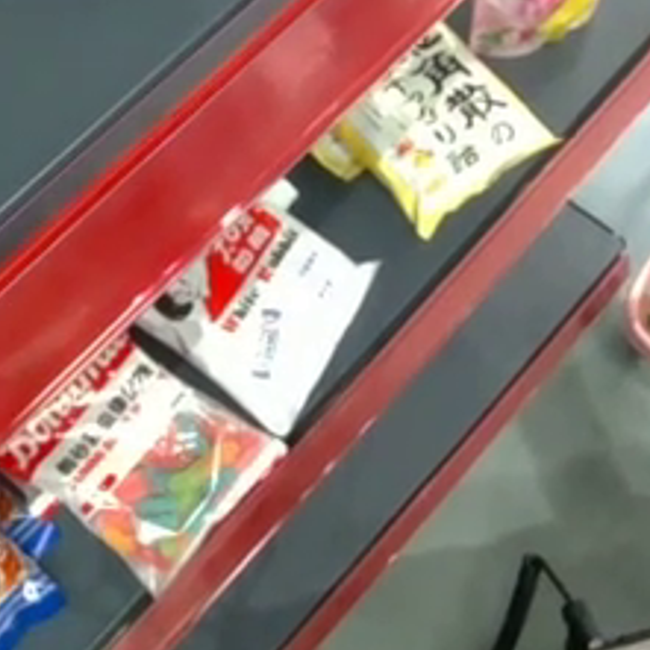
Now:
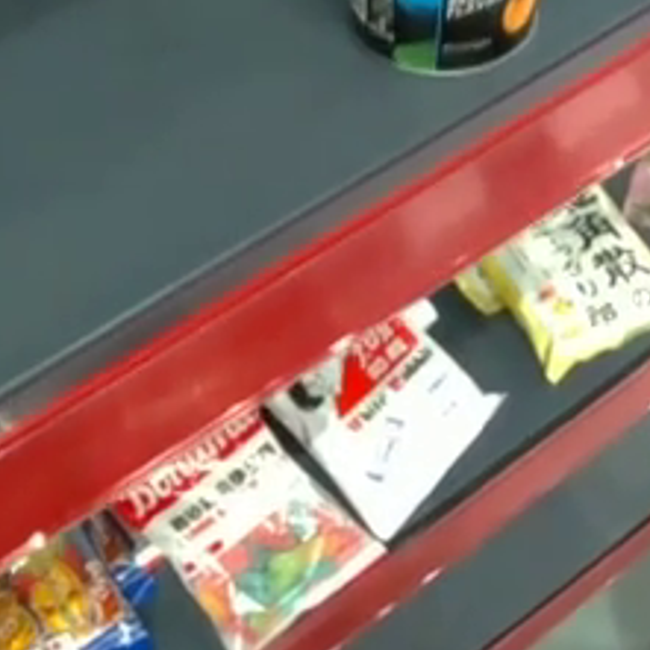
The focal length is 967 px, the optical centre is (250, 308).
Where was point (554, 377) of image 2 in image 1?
[426, 234]
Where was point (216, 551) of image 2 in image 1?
[110, 486]
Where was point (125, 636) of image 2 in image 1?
[32, 594]
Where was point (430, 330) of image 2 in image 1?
[292, 209]
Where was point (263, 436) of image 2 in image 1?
[135, 358]
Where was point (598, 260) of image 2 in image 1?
[451, 102]
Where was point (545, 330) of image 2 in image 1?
[409, 187]
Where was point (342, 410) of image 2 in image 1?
[214, 312]
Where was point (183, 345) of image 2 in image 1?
out of view
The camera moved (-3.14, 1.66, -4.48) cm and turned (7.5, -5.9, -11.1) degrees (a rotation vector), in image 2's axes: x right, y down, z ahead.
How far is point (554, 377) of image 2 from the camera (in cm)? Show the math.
Match in image 1: (426, 234)
Lens distortion: small
Without the rotation = (426, 234) rotated by (-7.5, 5.9, 11.1) degrees = (530, 406)
Parallax in y = 406 - 377 = 29 px
Pixels from centre = 406 - 308 = 98 px
Depth = (focal length * move down - pixels from centre * move ahead) / parallax = (967 * 1.66 - 98 * (-4.48)) / 29 = (1605.22 - (-439.04)) / 29 = 2044.26 / 29 = 70.5 cm
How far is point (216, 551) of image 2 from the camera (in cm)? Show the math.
Match in image 1: (110, 486)
Lens distortion: small
Without the rotation = (110, 486) rotated by (-7.5, 5.9, 11.1) degrees = (163, 596)
Parallax in x = 163 - 216 = -53 px
Pixels from centre = 163 - 250 = -87 px
Depth = (focal length * move right - pixels from centre * move ahead) / parallax = (967 * (-3.14) - (-87) * (-4.48)) / (-53) = (-3036.38 - 389.76) / (-53) = -3426.14 / (-53) = 64.6 cm
